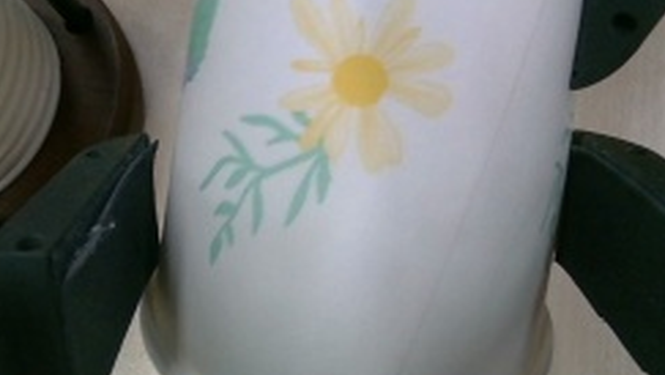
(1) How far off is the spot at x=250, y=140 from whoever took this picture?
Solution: That's 6.9 cm.
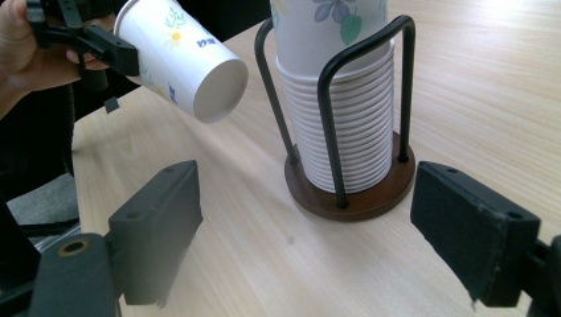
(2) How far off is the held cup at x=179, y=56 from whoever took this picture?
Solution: That's 18.4 cm.
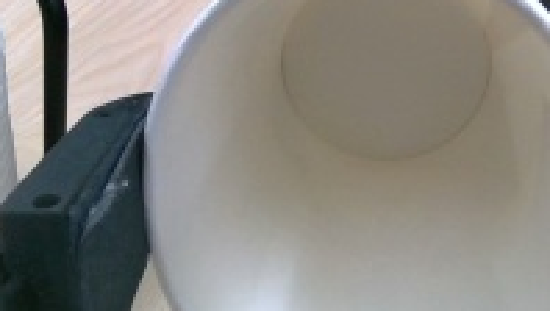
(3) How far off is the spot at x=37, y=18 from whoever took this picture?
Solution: That's 38.4 cm.
